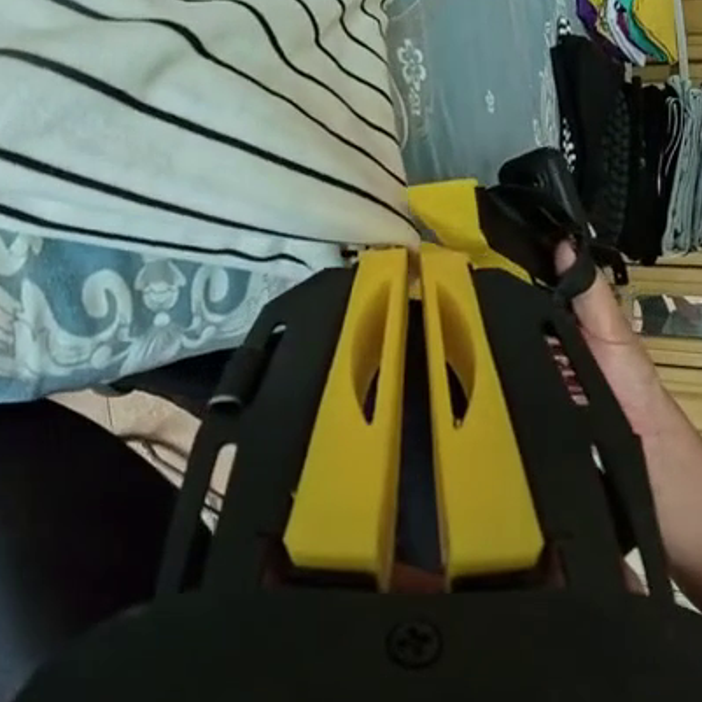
the surface at <592, 84> camera range: 729 millimetres
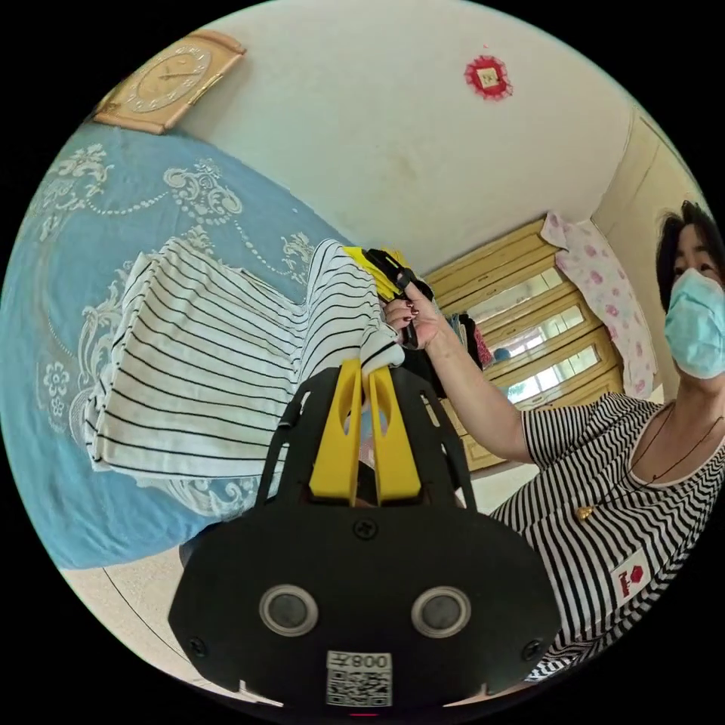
the surface at <547, 355> camera range: 1498 millimetres
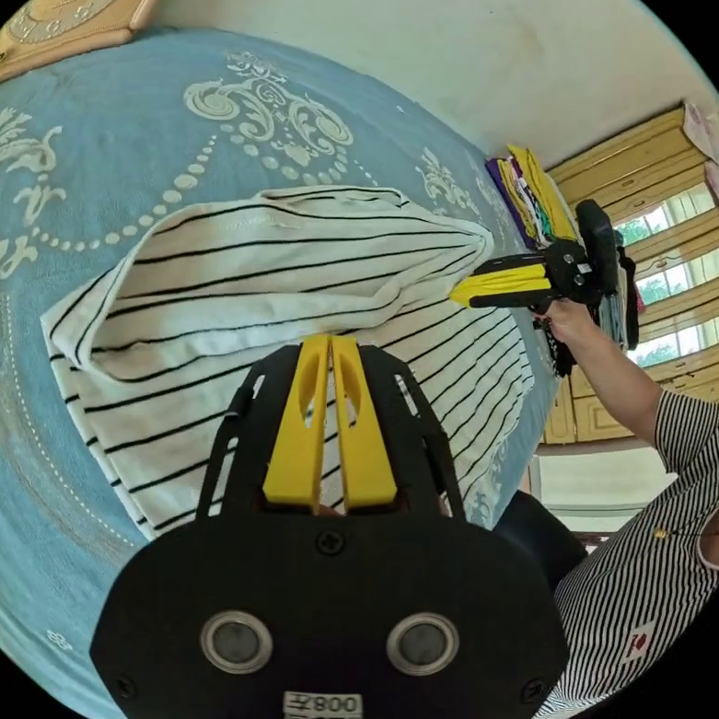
the surface at <544, 481> camera range: 1870 millimetres
